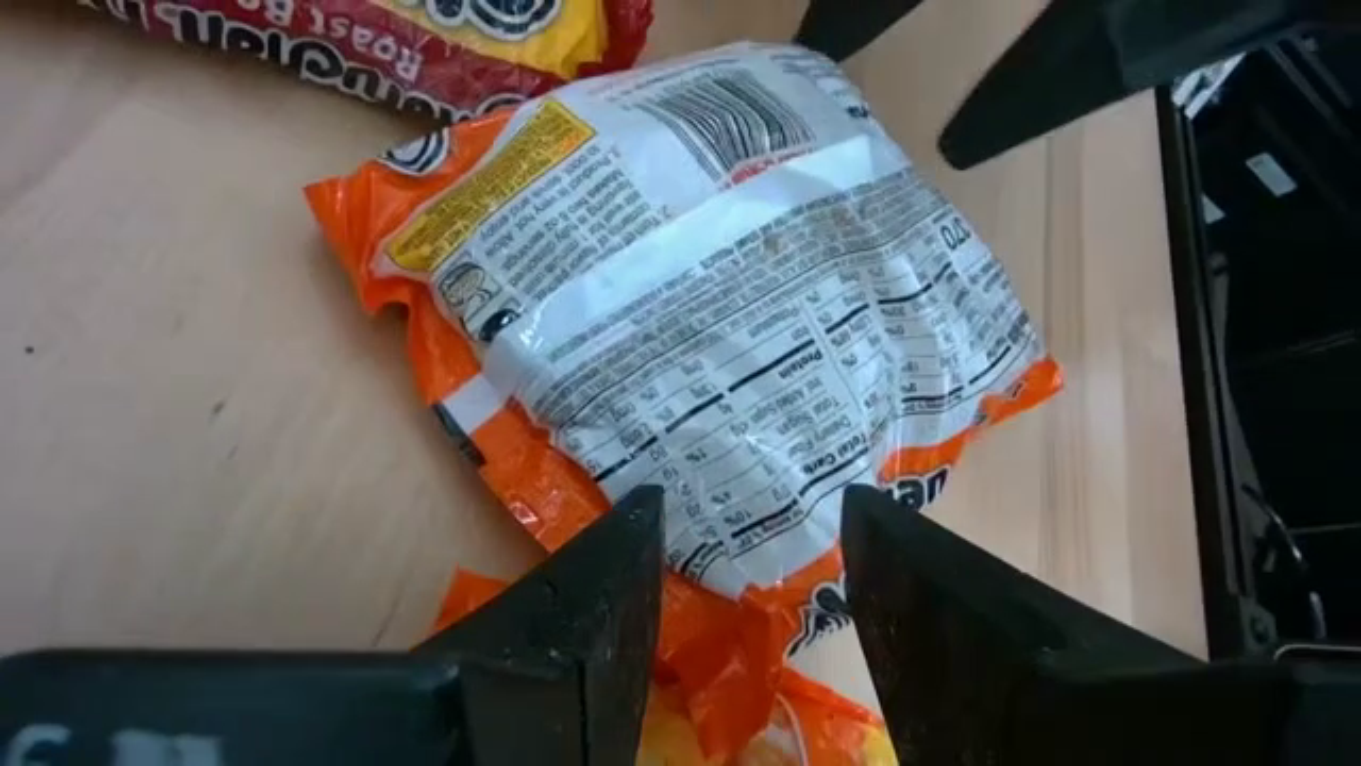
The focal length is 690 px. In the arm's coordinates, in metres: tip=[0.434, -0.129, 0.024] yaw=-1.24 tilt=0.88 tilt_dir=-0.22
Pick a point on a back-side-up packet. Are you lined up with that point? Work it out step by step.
Back-side-up packet: at (724, 364)
Going straight down, the gripper lands at: (750, 511)
Gap right in the picture ≈ -0.006 m
Gap up in the picture ≈ 0.023 m
Picture right, in the arm's axes = (cos(yaw), sin(yaw)) = (cos(-1.24), sin(-1.24)) = (0.325, -0.946)
Picture up, in the arm's axes = (-sin(yaw), cos(yaw)) = (0.946, 0.325)
Move = gap right × picture right + gap up × picture up = -0.006 × (0.325, -0.946) + 0.023 × (0.946, 0.325) = (0.020, 0.013) m
Target = tip + move = (0.434, -0.129) + (0.020, 0.013) = (0.454, -0.116) m
Length of the move = √(0.020² + 0.013²) = 0.024 m
Lined up (within 0.02 m)? 0.024 ≥ 0.02, so no
